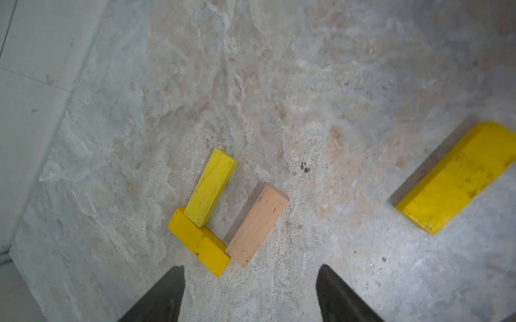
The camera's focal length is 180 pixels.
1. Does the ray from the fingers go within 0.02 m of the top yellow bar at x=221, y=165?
no
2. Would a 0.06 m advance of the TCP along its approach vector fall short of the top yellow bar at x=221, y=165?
yes
